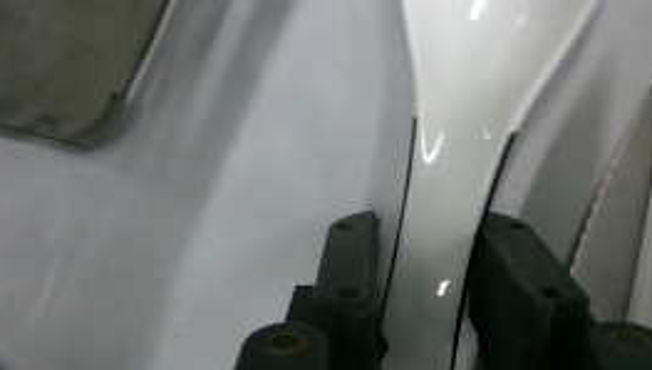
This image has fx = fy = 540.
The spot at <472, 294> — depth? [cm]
8.8 cm
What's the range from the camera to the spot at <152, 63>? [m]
0.116 m
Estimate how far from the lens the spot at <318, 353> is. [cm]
6.2 cm
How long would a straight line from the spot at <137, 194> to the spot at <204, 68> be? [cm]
2.9 cm
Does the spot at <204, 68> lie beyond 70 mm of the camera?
Yep
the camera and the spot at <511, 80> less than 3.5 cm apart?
Nope
